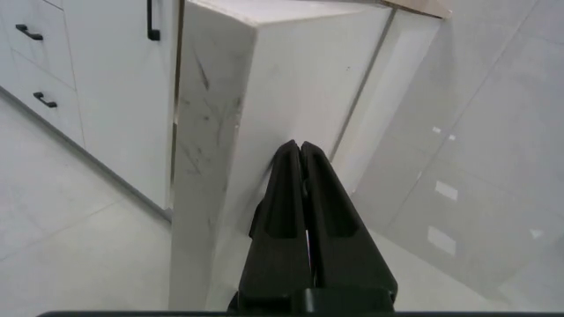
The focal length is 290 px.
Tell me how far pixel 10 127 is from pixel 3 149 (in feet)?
0.550

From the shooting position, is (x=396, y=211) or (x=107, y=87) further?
(x=396, y=211)

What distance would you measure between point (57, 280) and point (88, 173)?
429 mm

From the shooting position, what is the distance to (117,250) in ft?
2.623

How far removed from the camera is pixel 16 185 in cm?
91.6

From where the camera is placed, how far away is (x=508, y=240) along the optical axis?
3.036ft

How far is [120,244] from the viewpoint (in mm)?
816

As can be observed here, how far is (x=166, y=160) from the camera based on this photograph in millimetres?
774

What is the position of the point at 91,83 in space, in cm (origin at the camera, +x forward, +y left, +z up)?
(85.5, 57.4, 23.3)

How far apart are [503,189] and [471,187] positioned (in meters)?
0.085

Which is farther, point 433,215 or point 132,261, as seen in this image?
point 433,215

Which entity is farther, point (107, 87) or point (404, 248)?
point (404, 248)

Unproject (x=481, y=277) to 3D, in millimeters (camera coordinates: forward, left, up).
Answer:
(989, -711, -417)

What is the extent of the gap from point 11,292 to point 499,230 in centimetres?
138.1

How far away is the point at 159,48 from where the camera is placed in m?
0.618

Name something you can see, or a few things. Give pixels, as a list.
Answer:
- open cabinet door (264,88)

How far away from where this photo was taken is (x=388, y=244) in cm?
102.9

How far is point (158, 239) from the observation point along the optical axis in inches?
33.64
